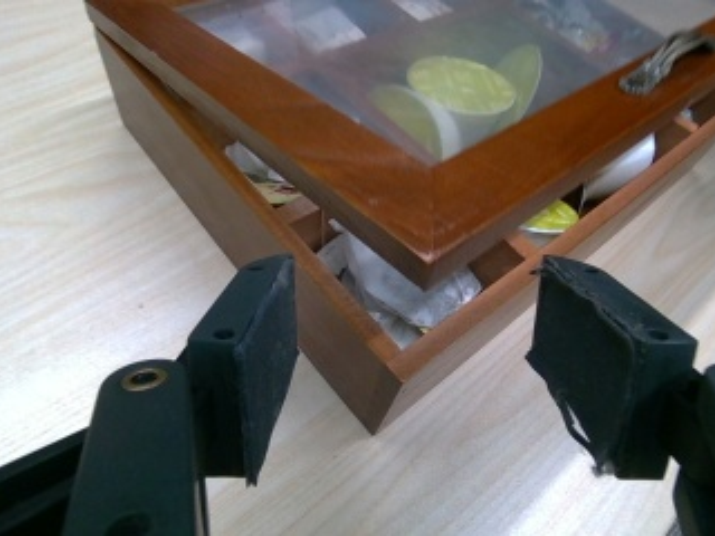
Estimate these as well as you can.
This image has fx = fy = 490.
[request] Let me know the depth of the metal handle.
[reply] approximately 6.4 inches
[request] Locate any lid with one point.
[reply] (351,168)
